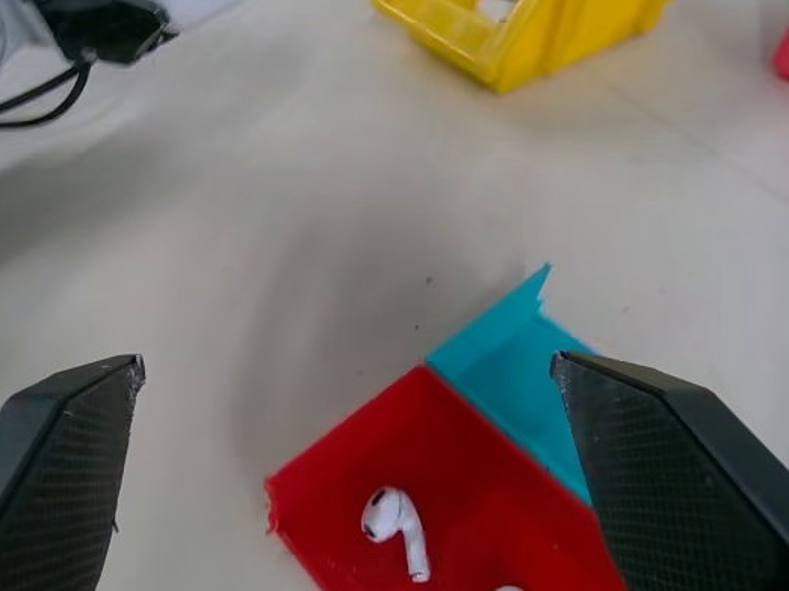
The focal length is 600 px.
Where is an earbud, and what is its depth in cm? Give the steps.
Pixel: (387, 514)
Opposite edges: (371, 500), (427, 556)
Span in pixels = sqrt((427 - 371)**2 + (556 - 500)**2) = 79 px
Physical span ~ 2.7 cm
Distance from the camera = focal length * physical span / span in pixels = 600 * 2.7 / 79 = 20.5 cm
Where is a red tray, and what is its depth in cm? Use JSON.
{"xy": [502, 525], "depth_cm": 21.2}
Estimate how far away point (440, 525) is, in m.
0.213
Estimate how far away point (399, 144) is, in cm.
36.3
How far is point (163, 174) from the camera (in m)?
0.356
